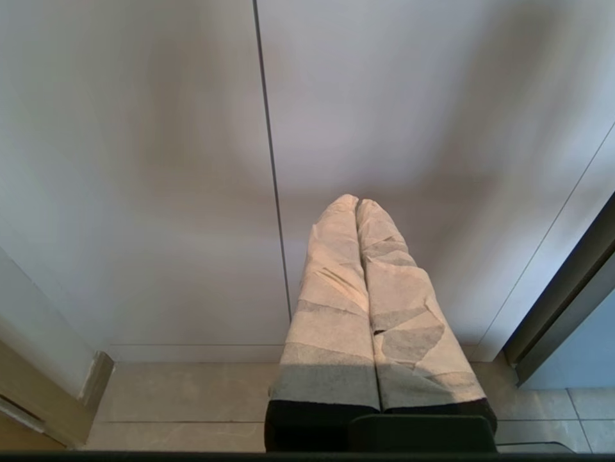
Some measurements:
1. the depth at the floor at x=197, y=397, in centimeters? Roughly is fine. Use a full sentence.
In this image, the depth of the floor at x=197, y=397 is roughly 102 centimeters.
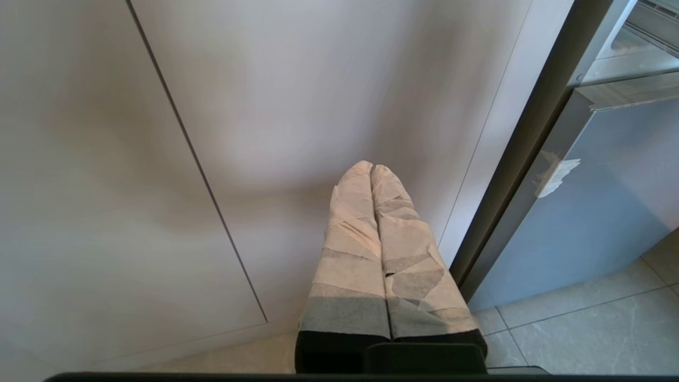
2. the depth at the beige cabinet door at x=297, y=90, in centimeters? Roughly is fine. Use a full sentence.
In this image, the depth of the beige cabinet door at x=297, y=90 is roughly 43 centimeters.
